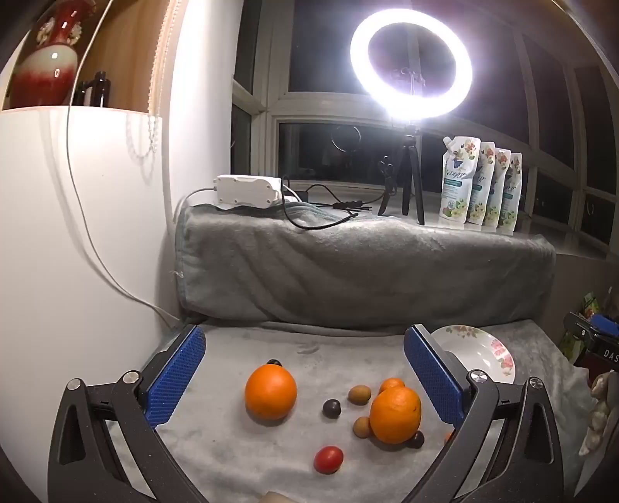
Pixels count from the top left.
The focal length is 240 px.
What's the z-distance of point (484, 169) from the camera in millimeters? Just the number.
456

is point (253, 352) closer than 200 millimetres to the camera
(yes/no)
no

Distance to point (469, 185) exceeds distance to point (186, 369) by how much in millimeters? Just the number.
376

